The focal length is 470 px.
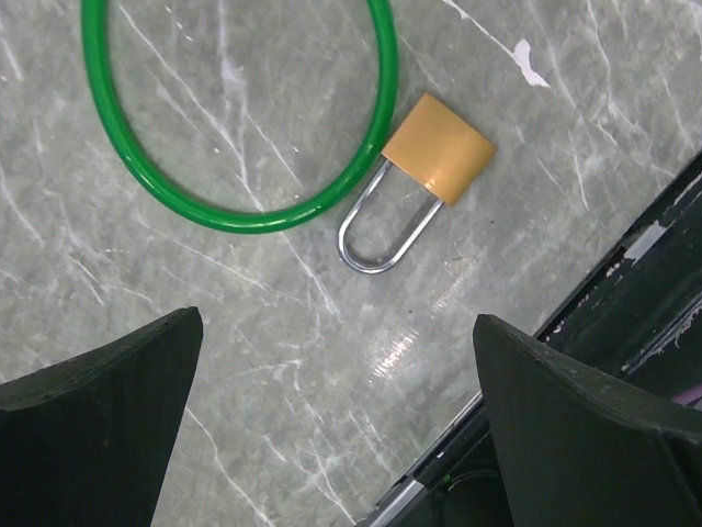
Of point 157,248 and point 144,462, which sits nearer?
point 144,462

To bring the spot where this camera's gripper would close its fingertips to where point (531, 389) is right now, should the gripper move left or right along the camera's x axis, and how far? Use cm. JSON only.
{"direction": "right", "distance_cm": 4.3}

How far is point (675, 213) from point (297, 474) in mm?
323

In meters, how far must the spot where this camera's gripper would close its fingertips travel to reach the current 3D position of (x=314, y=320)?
0.18

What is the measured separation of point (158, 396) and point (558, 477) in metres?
0.09

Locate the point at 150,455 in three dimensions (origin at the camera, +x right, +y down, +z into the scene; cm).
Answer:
(-4.8, 4.6, 11.4)

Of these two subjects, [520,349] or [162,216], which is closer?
[520,349]

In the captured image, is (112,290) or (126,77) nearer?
(126,77)

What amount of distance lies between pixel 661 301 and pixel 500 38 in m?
0.21

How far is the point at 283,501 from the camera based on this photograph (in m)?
0.37

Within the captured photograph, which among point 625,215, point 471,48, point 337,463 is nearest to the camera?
point 471,48

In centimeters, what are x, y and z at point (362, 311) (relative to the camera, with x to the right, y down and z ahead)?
(0.8, 3.3, 32.6)

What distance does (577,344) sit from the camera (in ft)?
1.08

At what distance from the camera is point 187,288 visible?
1.064 feet

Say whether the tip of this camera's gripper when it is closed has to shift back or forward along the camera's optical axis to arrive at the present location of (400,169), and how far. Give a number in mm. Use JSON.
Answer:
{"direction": "forward", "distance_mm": 153}

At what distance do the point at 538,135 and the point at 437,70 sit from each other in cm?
7.5

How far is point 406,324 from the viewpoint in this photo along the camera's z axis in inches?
12.93

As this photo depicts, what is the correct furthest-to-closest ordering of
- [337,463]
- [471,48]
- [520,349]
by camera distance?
[337,463], [471,48], [520,349]

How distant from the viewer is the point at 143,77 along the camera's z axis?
29.2 centimetres

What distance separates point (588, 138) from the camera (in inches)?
11.65

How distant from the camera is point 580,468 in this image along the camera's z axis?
78 millimetres

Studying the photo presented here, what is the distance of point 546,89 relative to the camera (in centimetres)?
28.9

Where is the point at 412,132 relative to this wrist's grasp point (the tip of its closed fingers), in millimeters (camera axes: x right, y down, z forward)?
(41, -96, 133)

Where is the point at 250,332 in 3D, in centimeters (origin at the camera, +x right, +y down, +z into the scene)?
(-7.0, 4.8, 33.1)

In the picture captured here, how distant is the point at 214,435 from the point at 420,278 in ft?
0.63

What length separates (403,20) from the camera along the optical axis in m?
0.28
